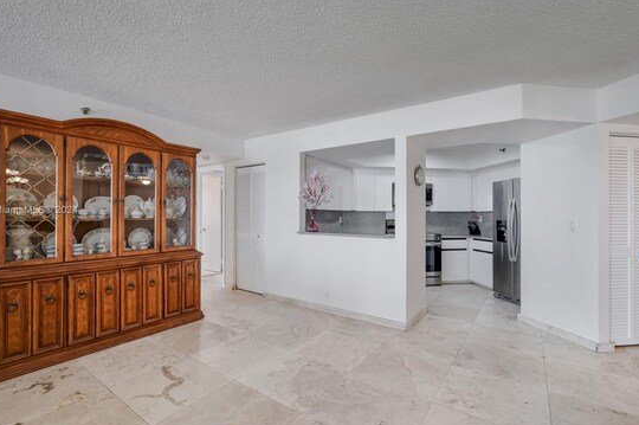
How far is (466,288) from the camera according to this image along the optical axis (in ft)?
16.8

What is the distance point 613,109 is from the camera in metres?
2.73

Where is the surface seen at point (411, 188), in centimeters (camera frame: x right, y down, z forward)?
(101, -26, 338)

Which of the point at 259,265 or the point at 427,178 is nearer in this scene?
the point at 259,265

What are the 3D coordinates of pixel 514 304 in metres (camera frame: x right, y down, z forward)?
(2.65, 1.26, 4.24)

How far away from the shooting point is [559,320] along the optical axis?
3196 millimetres

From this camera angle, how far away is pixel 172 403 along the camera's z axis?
191cm

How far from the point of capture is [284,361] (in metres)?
2.52

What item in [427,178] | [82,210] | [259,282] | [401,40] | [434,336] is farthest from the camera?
[427,178]

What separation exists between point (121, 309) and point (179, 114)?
2176 millimetres

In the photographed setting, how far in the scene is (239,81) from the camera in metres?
2.55

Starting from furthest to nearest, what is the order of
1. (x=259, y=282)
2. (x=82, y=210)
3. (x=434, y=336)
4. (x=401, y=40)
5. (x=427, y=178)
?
1. (x=427, y=178)
2. (x=259, y=282)
3. (x=434, y=336)
4. (x=82, y=210)
5. (x=401, y=40)

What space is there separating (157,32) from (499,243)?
4.80 metres

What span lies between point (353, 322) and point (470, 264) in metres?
3.00

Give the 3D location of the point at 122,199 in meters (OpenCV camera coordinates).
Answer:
(-1.92, -0.13, 2.81)

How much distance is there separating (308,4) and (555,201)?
3162 mm

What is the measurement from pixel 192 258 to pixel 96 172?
128 centimetres

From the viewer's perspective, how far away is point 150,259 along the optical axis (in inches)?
117

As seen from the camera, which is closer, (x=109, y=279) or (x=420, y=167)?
(x=109, y=279)

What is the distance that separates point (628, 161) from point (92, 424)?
15.5ft

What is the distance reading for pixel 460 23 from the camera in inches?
71.4

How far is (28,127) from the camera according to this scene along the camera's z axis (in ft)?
7.34

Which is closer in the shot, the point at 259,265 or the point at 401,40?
the point at 401,40
